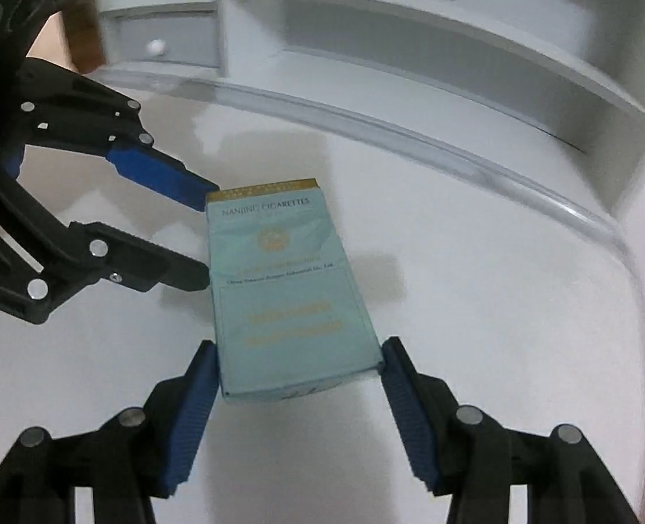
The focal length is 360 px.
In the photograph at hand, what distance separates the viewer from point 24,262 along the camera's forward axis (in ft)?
0.287

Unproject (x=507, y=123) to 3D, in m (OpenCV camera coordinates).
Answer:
(0.239, -0.175, 0.387)

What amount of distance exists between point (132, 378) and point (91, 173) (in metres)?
0.209

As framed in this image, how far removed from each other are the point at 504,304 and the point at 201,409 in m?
0.201

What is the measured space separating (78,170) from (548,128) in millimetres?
558

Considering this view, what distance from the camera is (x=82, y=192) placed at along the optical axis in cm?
25.4

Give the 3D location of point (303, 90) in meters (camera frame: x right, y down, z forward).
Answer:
(-0.020, -0.201, 0.383)

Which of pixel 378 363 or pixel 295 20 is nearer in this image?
pixel 378 363

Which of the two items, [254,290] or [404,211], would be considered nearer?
[254,290]

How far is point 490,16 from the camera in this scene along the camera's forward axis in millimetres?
319

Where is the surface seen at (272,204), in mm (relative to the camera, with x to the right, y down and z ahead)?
(-21, -25, 152)

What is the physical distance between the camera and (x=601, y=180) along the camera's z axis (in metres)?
0.326

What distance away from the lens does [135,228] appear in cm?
23.2

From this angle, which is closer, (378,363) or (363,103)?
(378,363)

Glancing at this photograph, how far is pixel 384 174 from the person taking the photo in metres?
0.291

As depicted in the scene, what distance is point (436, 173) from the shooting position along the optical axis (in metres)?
0.299

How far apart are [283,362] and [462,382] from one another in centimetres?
12.2

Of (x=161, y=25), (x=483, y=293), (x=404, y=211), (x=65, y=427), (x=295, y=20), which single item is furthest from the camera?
(x=295, y=20)

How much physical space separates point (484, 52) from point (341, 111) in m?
0.215

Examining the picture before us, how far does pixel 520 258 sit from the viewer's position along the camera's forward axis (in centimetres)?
24.3

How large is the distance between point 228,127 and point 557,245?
1.055 feet

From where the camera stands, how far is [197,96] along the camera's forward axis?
1.179 feet

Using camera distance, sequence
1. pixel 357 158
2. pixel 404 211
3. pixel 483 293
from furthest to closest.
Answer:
pixel 357 158 → pixel 404 211 → pixel 483 293
